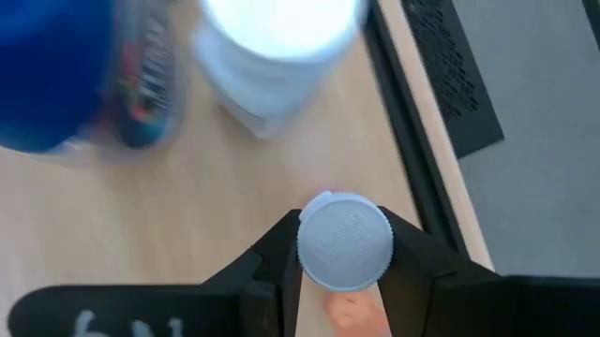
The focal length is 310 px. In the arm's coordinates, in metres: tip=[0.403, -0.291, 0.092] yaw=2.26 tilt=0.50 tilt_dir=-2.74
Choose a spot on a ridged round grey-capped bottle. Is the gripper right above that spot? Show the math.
Ridged round grey-capped bottle: pixel (344, 242)
Where the gripper would land: (332, 221)
Error right in the picture ≈ -0.002 m
Error up in the picture ≈ -0.004 m
Picture right, in the arm's axes = (cos(yaw), sin(yaw)) = (cos(2.26), sin(2.26)) = (-0.636, 0.772)
Picture up, in the arm's axes = (-sin(yaw), cos(yaw)) = (-0.772, -0.636)
Move = error right · picture right + error up · picture up = -0.002 · (-0.636, 0.772) + (-0.004) · (-0.772, -0.636) = (0.004, 0.001) m
Target = tip + move = (0.403, -0.291) + (0.004, 0.001) = (0.407, -0.290) m
Distance to move = √(0.004² + 0.001²) = 0.004 m
Lined up (within 0.02 m)? 0.004 < 0.02, so yes
